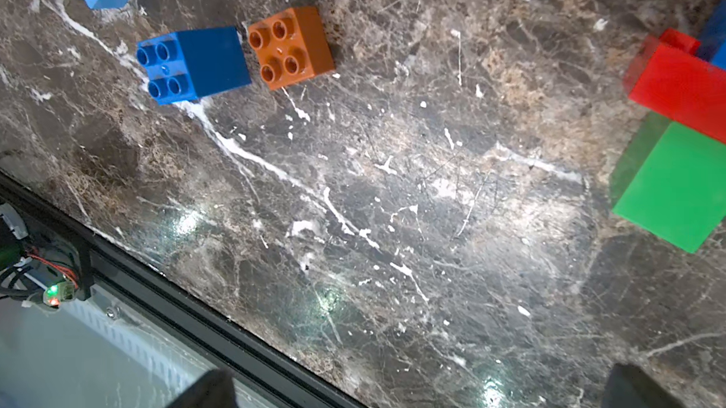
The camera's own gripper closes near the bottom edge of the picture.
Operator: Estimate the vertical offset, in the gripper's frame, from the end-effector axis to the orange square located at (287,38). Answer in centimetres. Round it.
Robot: 5 centimetres up
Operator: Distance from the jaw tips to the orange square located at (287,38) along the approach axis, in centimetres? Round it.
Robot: 14 centimetres
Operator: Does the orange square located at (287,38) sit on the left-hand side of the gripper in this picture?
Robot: yes
